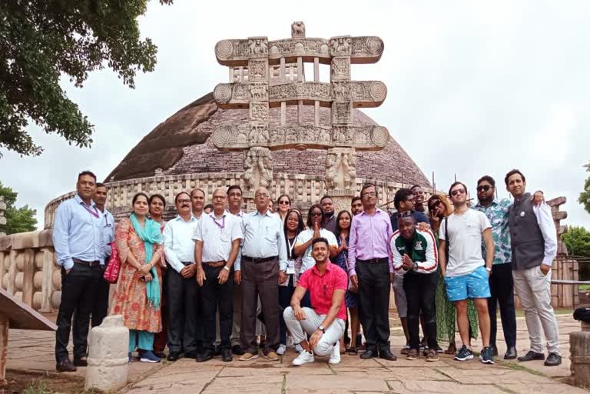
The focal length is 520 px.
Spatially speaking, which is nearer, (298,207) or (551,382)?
(551,382)

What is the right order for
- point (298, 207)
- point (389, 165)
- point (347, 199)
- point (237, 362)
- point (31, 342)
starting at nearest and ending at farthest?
point (237, 362) < point (31, 342) < point (347, 199) < point (298, 207) < point (389, 165)

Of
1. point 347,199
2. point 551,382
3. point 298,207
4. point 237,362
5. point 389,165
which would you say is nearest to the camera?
point 551,382

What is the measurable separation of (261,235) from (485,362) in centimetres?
242

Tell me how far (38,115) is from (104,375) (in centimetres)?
497

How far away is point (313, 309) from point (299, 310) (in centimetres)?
24

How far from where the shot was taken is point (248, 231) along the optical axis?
533cm

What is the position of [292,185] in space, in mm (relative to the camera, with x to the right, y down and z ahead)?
(-70, -312, 13672)

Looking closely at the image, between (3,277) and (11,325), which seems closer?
(11,325)

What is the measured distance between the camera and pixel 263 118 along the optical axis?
940 centimetres

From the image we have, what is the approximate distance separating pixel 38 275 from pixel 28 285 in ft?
1.02

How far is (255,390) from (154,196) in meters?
2.55

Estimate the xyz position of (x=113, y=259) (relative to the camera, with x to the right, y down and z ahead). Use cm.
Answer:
(-175, 60, 504)

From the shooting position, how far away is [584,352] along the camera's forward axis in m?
3.97

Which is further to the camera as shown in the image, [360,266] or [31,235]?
[31,235]

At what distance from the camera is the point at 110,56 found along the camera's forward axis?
9.11m

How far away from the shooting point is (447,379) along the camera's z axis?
411cm

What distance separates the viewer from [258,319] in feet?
19.2

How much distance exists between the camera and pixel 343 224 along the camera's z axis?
5.66 m

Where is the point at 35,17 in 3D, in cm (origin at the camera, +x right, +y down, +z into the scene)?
(-391, -270, 787)

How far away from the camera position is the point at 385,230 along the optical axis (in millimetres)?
5238

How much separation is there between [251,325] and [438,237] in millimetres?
2122

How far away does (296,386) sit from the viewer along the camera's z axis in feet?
12.3
